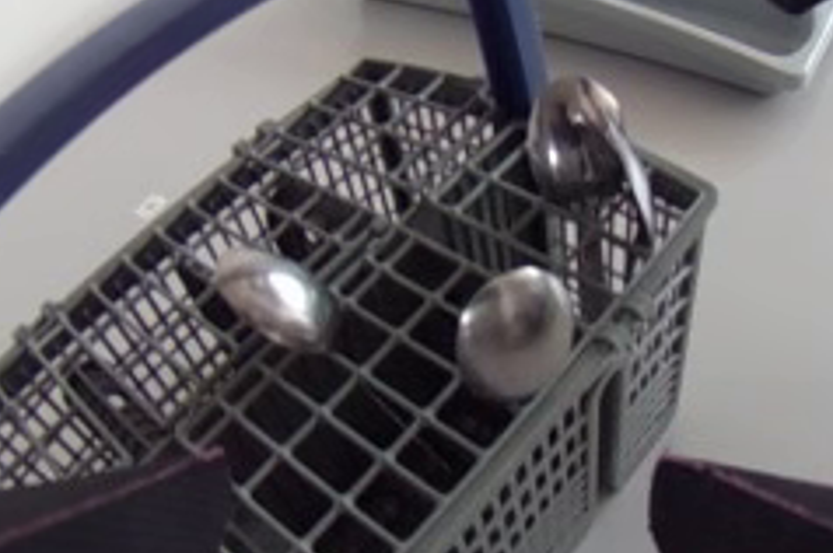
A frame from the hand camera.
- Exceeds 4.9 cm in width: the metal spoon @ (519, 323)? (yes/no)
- no
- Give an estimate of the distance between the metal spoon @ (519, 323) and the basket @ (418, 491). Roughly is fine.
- around 5 cm
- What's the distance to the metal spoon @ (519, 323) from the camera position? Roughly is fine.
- around 16 cm
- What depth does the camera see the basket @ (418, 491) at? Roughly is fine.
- around 17 cm
